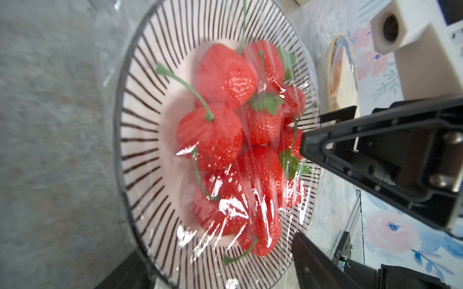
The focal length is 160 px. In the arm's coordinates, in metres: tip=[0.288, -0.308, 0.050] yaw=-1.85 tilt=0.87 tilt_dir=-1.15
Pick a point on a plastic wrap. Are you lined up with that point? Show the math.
Plastic wrap: at (217, 99)
Where the gripper would land, going straight down: (207, 226)
Gap right in the image ≈ -0.003 m
Gap up in the image ≈ 0.078 m
Image right, in the arm's axes = (cos(yaw), sin(yaw)) = (cos(-1.85), sin(-1.85)) = (-0.276, -0.961)
Image up, in the arm's axes = (-sin(yaw), cos(yaw)) = (0.961, -0.276)
Move = gap right × image right + gap up × image up = -0.003 × (-0.276, -0.961) + 0.078 × (0.961, -0.276) = (0.076, -0.019) m
Goal = tip + move = (0.288, -0.308) + (0.076, -0.019) = (0.364, -0.327) m
Distance to move = √(0.076² + (-0.019)²) = 0.078 m
Lined up (within 0.02 m)? 0.078 ≥ 0.02, so no
